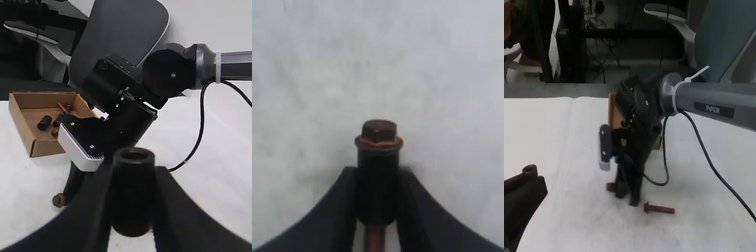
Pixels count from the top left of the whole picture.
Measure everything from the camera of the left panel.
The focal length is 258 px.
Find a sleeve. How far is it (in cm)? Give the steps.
Position in the image: (131, 209)
Edges: (133, 147), (133, 237)
Size in pixels = 237 - 147 = 90 px
Physical size: about 3.6 cm
Distance = focal length * physical size / size in pixels = 258 * 3.6 / 90 = 10.3 cm
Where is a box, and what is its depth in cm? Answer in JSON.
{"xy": [48, 147], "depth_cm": 46.2}
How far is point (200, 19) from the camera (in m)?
0.934
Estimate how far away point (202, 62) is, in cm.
32.1
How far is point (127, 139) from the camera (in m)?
0.338
